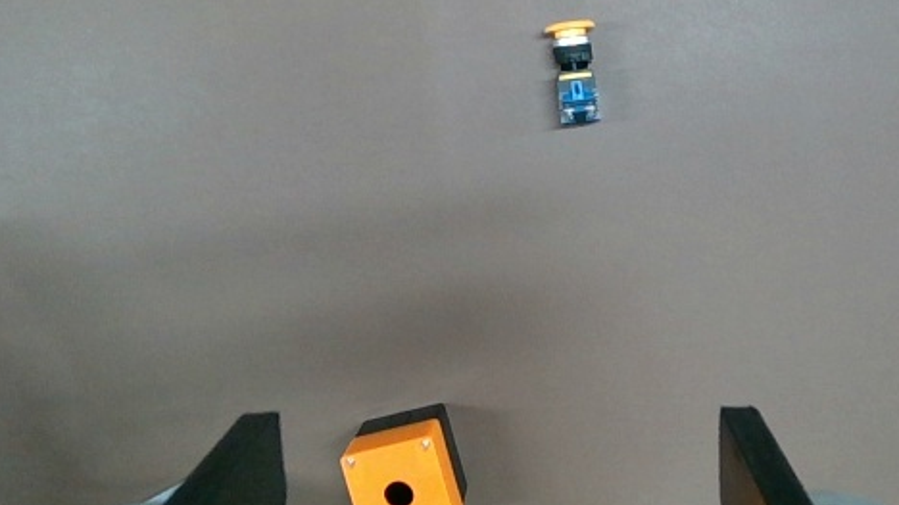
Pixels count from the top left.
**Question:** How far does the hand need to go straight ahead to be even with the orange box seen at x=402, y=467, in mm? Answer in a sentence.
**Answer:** Along the tool axis, the orange box sits beyond the tool tip by 363 mm.

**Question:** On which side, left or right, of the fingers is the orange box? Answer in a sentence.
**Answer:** To grasp the orange box, the jaws have to slide left.

